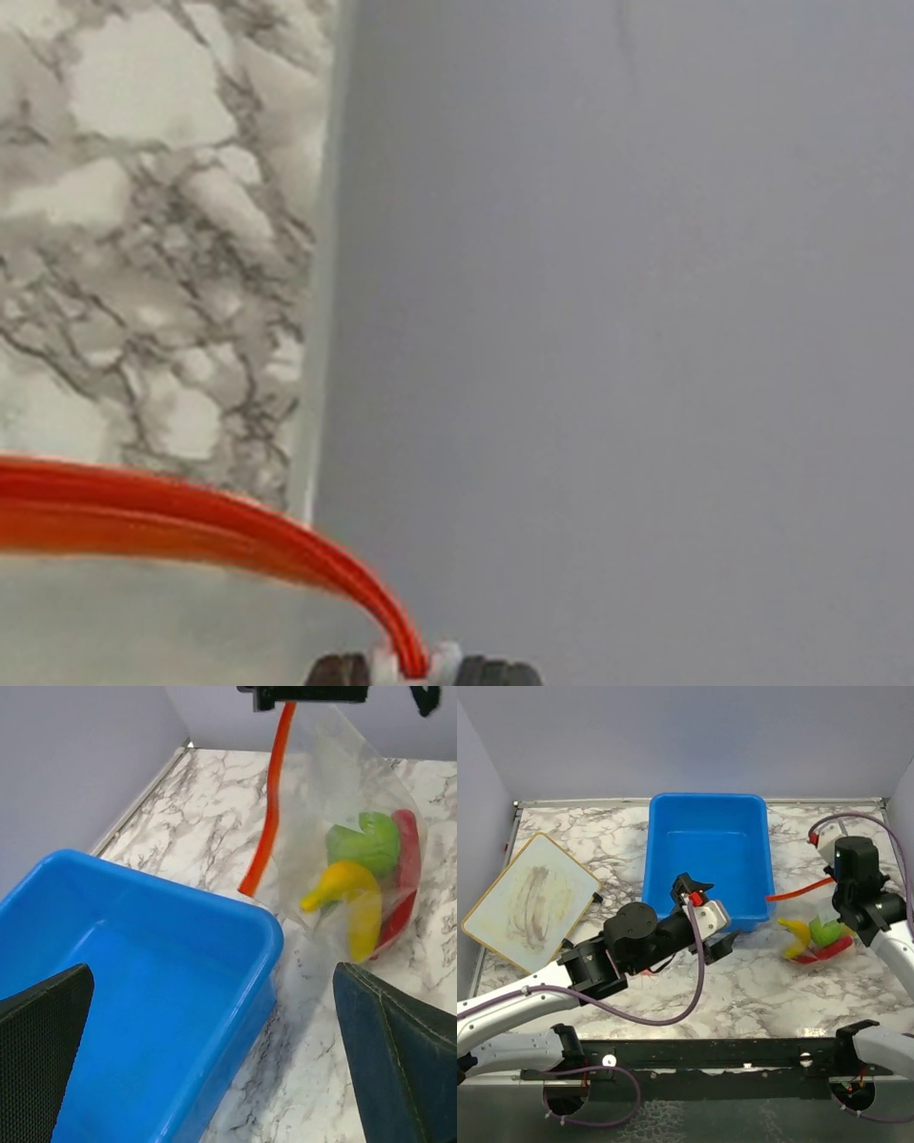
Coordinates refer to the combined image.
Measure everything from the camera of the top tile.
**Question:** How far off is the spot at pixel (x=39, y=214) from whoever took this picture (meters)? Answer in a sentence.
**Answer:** The distance between the lens and the spot at pixel (x=39, y=214) is 0.403m.

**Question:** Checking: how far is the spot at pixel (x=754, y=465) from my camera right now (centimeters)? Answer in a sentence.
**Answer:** The spot at pixel (x=754, y=465) sits 42.3cm from the camera.

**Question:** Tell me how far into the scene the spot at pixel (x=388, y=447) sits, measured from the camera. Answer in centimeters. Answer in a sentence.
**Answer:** The spot at pixel (x=388, y=447) lies at roughly 49.7cm from the camera.

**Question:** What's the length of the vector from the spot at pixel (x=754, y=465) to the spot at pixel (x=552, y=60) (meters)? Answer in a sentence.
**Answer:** distance from the spot at pixel (x=754, y=465) to the spot at pixel (x=552, y=60) is roughly 0.158m

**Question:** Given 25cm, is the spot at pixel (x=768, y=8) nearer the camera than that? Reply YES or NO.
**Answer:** NO.

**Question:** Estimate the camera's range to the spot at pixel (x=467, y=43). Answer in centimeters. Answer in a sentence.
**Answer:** The spot at pixel (x=467, y=43) sits 51.8cm from the camera.

